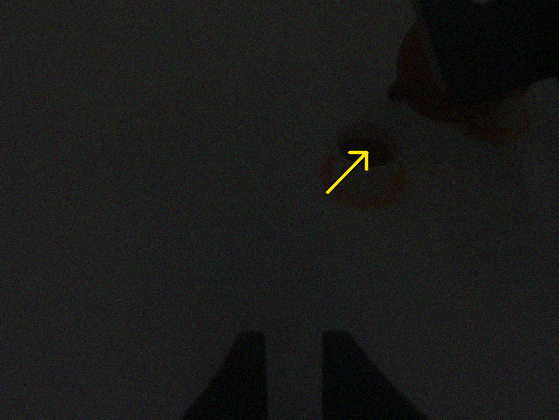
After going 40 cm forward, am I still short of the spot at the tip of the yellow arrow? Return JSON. {"value": false}
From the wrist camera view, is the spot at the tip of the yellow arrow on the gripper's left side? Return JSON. {"value": false}
